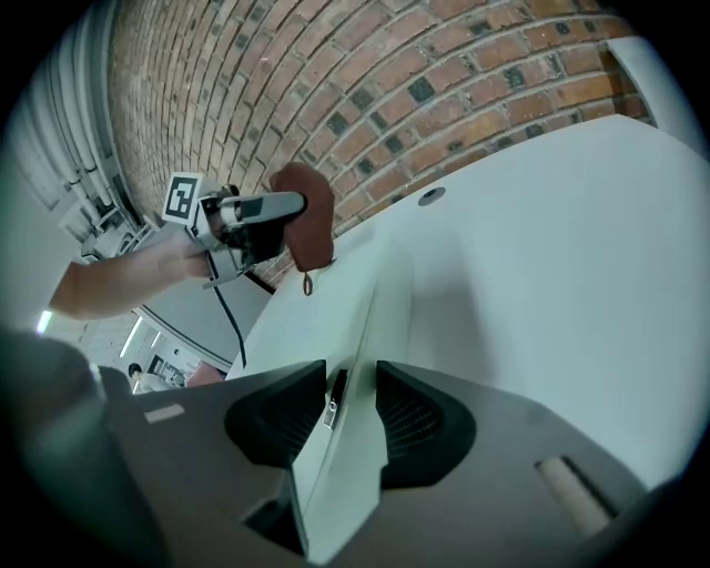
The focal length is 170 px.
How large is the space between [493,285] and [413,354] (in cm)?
9.5

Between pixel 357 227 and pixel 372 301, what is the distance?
0.395 m

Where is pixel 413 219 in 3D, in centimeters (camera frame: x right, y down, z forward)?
(10.6, -11.3, 28.8)

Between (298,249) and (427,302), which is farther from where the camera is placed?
(298,249)

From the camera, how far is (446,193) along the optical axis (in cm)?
26.1

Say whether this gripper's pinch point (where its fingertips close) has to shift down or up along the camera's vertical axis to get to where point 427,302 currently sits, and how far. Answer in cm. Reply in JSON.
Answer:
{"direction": "up", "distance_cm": 3.0}

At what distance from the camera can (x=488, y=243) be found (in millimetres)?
150

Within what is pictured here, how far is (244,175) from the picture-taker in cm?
46.1

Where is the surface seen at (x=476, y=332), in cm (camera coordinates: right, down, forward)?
(9.7, 4.1, 11.5)

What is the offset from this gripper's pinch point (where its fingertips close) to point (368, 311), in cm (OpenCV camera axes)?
(1.7, -3.2, 1.1)

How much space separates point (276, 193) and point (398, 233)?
20.9 cm

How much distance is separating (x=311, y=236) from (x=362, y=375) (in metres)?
0.175

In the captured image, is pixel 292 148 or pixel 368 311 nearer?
pixel 368 311

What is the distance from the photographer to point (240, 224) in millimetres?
179

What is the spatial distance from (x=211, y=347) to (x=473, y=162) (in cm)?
127.9

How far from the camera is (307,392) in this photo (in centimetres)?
8.1

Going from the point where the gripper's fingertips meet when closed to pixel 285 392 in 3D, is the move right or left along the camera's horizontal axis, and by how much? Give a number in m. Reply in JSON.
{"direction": "left", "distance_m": 0.023}

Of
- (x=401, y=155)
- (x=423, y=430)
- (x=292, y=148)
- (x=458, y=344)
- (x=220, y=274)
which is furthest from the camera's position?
(x=292, y=148)

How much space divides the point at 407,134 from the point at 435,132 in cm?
5.7

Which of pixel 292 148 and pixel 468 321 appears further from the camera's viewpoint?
pixel 292 148

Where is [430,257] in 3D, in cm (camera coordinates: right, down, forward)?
(9.6, -2.9, 20.2)

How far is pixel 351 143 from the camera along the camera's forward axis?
1.060 ft

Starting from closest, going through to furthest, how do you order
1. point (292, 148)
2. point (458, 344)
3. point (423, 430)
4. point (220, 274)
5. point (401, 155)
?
point (423, 430)
point (458, 344)
point (220, 274)
point (401, 155)
point (292, 148)

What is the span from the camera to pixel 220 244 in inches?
7.06

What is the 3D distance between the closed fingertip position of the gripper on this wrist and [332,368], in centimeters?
1.2

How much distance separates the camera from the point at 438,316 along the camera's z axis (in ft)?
0.488

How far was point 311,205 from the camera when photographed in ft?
0.663
